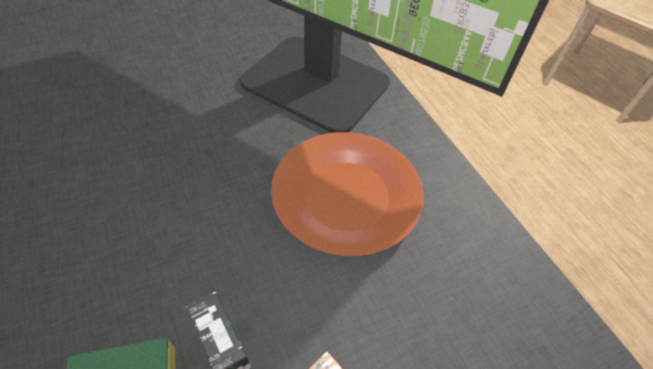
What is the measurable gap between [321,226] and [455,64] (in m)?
0.275

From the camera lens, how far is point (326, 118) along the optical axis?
677mm

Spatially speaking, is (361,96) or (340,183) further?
(361,96)

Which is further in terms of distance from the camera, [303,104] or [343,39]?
[343,39]

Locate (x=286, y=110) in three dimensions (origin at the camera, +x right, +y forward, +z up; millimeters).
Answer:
(-64, 694, 121)

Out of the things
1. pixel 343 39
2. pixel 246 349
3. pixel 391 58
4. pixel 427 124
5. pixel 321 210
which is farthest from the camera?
pixel 391 58

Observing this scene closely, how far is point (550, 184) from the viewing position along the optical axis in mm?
1812

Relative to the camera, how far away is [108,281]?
20.18 inches

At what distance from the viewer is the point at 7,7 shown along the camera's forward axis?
84.1 centimetres

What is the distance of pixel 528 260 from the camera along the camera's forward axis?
1.806 feet

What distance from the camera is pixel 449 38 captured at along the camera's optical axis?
0.537 metres

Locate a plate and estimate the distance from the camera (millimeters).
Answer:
(347,194), 597 millimeters

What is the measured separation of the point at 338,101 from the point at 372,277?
30.7 cm

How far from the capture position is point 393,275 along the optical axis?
0.531 m

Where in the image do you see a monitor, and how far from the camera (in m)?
(398,27), 0.568 m

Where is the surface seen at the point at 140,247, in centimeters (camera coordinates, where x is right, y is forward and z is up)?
(-23.5, 54.1, -8.0)

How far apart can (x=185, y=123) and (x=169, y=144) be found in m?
0.047

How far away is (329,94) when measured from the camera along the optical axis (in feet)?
2.326

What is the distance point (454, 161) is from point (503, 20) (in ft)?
0.727
